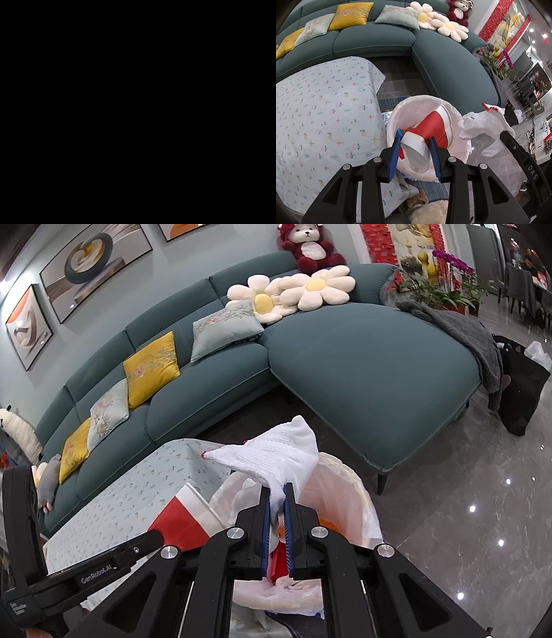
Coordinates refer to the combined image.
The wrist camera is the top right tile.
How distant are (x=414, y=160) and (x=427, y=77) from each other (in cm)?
62.3

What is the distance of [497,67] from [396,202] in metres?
2.120

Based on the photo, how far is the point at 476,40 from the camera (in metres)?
0.954

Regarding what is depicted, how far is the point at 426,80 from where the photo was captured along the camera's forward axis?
29.44 inches

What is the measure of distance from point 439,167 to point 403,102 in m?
0.226

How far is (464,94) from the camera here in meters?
0.522

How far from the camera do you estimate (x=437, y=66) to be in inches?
23.64

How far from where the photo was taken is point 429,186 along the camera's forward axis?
0.581 meters

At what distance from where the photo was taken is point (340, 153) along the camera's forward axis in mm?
195

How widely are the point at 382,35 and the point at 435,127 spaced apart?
84.8 centimetres

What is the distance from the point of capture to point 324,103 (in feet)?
0.771

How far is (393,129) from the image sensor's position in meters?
0.248

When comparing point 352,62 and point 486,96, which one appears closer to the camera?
point 352,62

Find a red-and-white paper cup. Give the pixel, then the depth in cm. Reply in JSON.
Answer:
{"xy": [432, 125], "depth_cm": 13.2}

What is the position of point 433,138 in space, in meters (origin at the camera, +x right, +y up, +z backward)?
(0.021, -0.029, -0.110)

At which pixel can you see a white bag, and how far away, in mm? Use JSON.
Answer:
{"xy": [455, 110], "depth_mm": 332}

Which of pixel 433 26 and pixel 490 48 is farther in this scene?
pixel 490 48

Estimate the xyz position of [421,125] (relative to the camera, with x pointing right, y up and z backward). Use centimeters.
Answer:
(0.9, -1.7, -12.9)
